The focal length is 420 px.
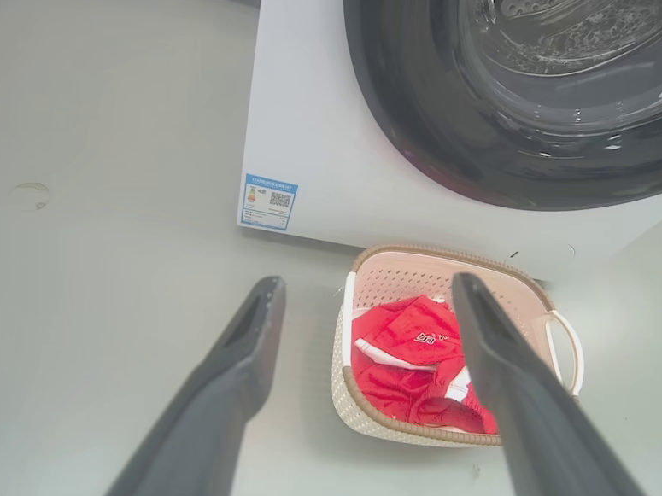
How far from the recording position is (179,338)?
1.847 ft

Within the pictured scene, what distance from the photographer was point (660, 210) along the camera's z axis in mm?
543

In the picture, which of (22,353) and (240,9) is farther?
(240,9)

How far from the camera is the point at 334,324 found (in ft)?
2.044

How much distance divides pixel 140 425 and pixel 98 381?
0.244 feet

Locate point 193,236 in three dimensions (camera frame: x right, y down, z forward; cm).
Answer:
(-20.4, -1.6, 65.5)

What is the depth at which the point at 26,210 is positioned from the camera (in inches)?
24.42

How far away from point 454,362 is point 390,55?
35.8cm

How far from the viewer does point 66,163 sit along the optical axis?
681mm

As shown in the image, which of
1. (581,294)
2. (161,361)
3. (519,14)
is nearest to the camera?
(519,14)

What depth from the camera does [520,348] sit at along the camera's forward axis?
74 millimetres

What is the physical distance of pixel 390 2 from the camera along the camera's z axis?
0.336 metres

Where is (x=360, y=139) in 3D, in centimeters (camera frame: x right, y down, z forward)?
(3.6, -12.5, 48.8)

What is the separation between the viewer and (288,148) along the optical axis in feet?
1.684

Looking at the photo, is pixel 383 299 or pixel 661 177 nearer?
pixel 661 177

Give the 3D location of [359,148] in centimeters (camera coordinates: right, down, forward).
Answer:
(3.5, -11.7, 50.0)

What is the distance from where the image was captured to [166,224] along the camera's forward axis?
2.156ft

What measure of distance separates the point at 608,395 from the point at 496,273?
0.340 m

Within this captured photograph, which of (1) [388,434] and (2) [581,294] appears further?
(2) [581,294]

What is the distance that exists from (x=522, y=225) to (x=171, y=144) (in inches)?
23.44

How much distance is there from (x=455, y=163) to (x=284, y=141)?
0.661 ft

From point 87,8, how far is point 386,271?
2.830ft

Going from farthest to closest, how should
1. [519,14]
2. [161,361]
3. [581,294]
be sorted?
[581,294] → [161,361] → [519,14]
